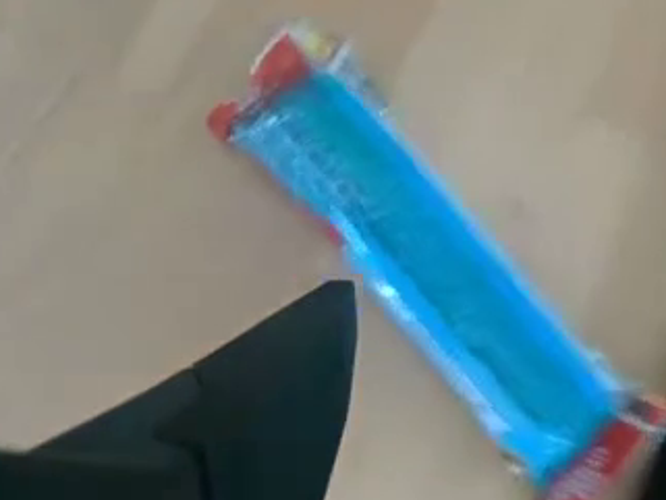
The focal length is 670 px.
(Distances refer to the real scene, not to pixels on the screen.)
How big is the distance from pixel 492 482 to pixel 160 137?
11.9cm

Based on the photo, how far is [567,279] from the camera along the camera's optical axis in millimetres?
172

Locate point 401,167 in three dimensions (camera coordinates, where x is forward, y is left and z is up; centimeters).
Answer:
(15.4, -1.6, 1.9)

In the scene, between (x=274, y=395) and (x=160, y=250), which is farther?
(x=160, y=250)

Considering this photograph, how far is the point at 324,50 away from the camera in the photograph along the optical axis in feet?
0.544

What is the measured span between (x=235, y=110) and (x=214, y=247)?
3.4 centimetres

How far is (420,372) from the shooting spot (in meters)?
0.170

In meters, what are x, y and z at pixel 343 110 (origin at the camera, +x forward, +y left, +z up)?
(0.155, -0.003, 0.032)

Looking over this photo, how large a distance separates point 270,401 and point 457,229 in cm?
8.7

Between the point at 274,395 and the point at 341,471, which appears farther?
the point at 341,471

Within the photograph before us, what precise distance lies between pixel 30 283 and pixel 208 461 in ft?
0.395

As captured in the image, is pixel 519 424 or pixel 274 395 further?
pixel 519 424

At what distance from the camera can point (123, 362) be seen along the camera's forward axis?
17.0 cm

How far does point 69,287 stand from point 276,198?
2.03 inches

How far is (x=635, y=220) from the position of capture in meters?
0.174

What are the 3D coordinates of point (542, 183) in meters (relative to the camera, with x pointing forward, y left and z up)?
(0.174, -0.057, 0.018)

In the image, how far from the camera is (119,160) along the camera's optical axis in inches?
6.79

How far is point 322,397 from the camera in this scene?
9.3 cm

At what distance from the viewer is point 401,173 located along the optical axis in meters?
0.154

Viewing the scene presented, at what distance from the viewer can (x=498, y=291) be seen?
154 millimetres

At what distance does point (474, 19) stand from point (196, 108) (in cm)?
7.6
